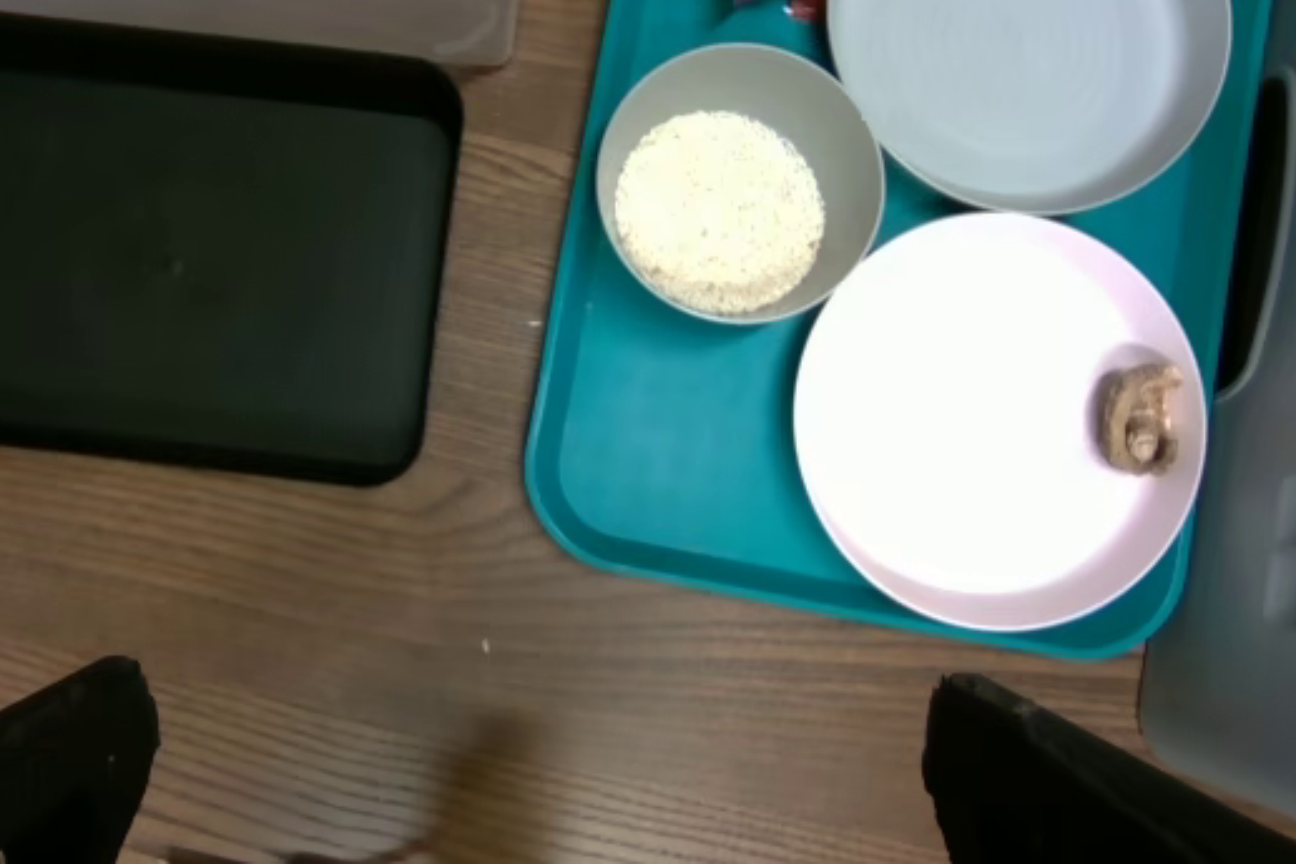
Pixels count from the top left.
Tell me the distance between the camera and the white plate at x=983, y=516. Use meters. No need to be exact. 0.38
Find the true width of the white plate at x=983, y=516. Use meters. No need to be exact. 0.18
